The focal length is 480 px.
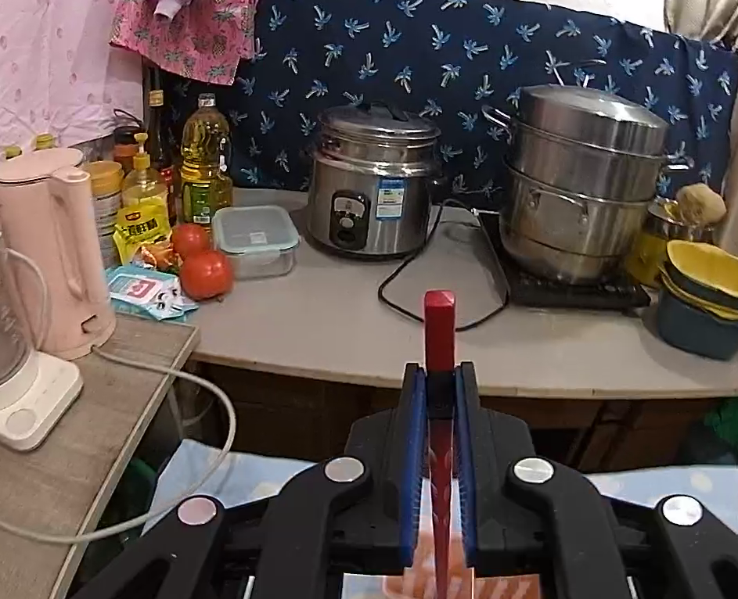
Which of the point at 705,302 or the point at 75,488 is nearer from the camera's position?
the point at 75,488

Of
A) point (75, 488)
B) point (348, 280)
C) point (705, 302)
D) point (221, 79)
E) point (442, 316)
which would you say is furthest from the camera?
point (221, 79)

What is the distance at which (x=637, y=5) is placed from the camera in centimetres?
90.5

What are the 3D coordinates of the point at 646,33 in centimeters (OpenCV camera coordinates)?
(62.0, -60.3, 83.7)

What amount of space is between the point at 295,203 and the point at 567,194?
641 millimetres

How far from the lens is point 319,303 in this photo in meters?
0.778

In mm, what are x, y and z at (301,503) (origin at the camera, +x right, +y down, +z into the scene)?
(-12, 33, 73)

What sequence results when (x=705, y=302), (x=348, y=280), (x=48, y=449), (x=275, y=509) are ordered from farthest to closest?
(x=348, y=280), (x=705, y=302), (x=48, y=449), (x=275, y=509)

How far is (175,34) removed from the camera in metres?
0.870

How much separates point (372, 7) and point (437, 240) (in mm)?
534

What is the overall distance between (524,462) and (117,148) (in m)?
1.035

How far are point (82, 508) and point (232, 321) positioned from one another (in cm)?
38.3

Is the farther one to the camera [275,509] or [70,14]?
[70,14]

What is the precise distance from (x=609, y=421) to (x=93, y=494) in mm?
860

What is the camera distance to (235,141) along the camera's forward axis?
3.711ft

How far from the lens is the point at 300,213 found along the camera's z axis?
1.065 meters

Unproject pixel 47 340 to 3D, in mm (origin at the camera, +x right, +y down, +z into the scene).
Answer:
(-414, 62, 515)

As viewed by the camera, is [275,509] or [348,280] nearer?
[275,509]

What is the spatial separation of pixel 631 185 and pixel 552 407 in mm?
407

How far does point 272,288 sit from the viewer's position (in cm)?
80.3

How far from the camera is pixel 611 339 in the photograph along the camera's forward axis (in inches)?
28.95

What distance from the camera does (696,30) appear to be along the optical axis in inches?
33.11

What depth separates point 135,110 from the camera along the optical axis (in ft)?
2.900
